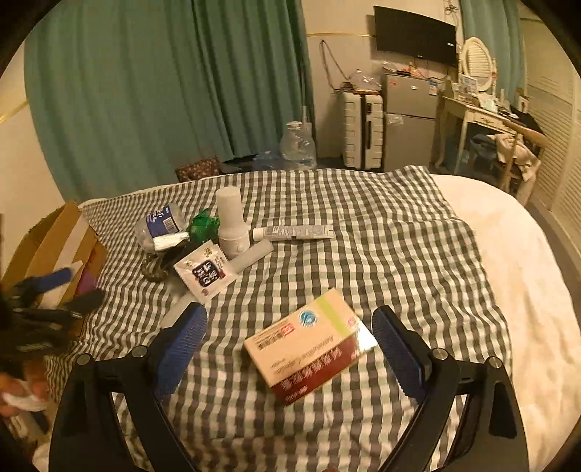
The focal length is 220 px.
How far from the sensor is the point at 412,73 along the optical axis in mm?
1047

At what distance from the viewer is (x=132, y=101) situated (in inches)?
33.30

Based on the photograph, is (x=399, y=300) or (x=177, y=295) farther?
(x=177, y=295)

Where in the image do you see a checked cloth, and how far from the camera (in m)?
(381, 232), 0.300 m

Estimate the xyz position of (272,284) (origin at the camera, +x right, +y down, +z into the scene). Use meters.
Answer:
(-0.021, 0.049, 0.265)

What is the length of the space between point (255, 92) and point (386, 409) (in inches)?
83.91

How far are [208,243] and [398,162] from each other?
1622 mm

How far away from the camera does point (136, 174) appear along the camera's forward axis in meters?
1.00

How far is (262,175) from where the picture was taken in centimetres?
43.5

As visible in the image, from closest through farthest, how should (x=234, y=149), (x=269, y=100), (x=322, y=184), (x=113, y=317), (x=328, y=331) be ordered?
(x=328, y=331), (x=113, y=317), (x=322, y=184), (x=269, y=100), (x=234, y=149)

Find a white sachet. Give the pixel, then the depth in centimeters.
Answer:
[205, 272], 26.2 centimeters

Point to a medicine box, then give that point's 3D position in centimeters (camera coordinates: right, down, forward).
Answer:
(308, 345), at (1.6, 8.9, 18.2)

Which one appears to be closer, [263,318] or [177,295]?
[263,318]

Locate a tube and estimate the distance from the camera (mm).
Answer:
[294, 232], 312 mm

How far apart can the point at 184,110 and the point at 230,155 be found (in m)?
0.71

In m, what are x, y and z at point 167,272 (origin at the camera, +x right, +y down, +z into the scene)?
(-0.189, 0.045, 0.307)

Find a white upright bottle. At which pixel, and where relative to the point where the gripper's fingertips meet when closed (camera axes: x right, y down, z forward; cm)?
[232,225], offset (-7.5, -6.0, 15.2)

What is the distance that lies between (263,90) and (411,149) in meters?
1.32

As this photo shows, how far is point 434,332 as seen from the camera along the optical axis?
0.19 m

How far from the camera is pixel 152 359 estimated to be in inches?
2.45

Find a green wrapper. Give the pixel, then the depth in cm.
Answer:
(203, 225), 32.9 cm

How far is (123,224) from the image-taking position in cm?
43.3

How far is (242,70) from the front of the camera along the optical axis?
1483 mm
